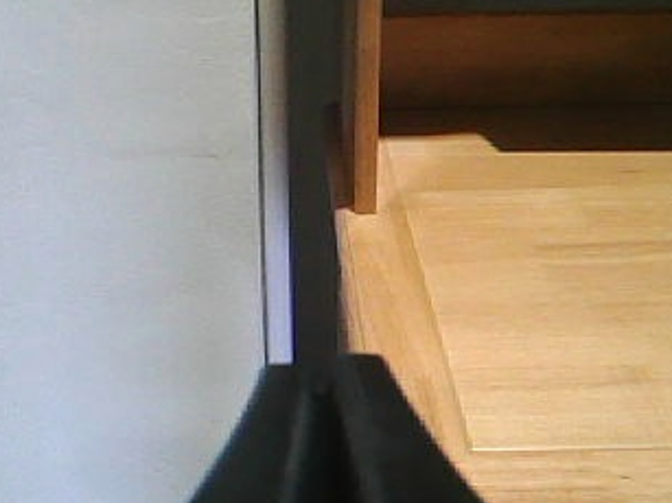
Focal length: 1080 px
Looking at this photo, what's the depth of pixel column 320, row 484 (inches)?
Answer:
4.2 in
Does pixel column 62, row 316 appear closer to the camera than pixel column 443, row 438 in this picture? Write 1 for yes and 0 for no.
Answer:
0
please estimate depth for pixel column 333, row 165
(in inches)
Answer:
30.7 in
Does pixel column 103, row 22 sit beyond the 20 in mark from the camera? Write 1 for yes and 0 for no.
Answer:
1
